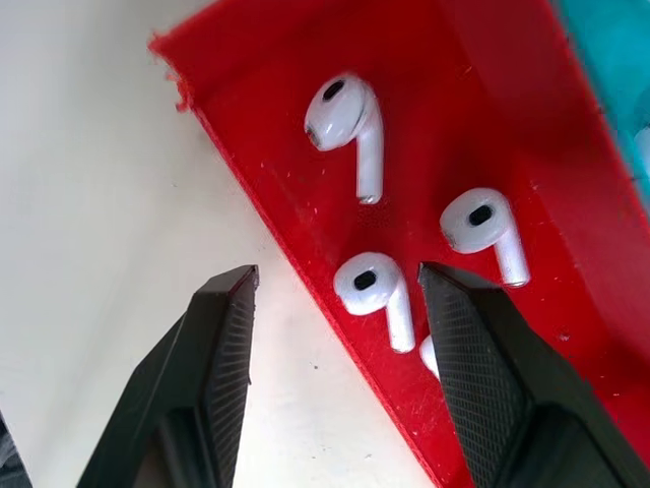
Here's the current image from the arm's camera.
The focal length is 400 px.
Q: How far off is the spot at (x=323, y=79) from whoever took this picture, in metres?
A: 0.114 metres
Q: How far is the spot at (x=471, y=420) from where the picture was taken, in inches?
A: 2.9 inches
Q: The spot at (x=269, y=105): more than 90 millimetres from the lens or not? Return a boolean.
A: true
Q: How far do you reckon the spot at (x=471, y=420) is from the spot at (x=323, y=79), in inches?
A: 3.7 inches
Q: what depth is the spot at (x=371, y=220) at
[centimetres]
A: 12.2 centimetres
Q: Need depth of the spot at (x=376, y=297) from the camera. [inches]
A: 4.3 inches
